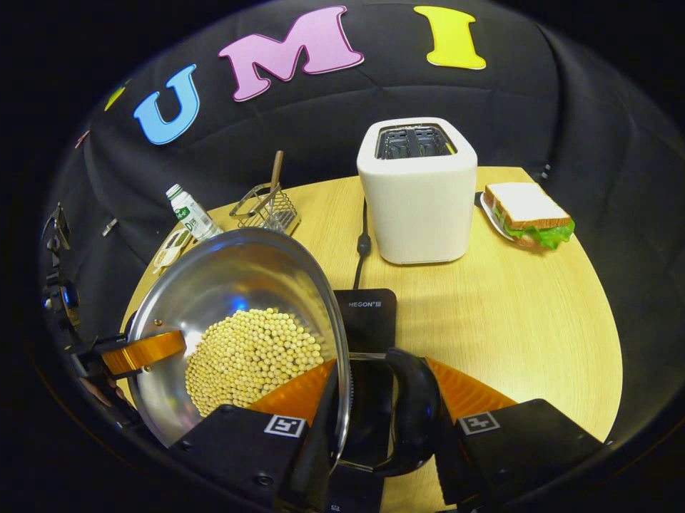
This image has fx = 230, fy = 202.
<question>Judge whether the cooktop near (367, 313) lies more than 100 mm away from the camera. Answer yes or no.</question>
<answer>Yes.</answer>
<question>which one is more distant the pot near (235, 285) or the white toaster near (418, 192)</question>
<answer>The pot.</answer>
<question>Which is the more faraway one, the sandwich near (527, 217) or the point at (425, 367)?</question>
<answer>The sandwich near (527, 217).</answer>
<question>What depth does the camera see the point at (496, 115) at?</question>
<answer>About 410 mm.</answer>
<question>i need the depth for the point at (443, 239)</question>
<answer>About 239 mm.</answer>
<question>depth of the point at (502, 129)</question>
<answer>About 442 mm.</answer>
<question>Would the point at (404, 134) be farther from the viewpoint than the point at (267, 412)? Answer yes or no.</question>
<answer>Yes.</answer>
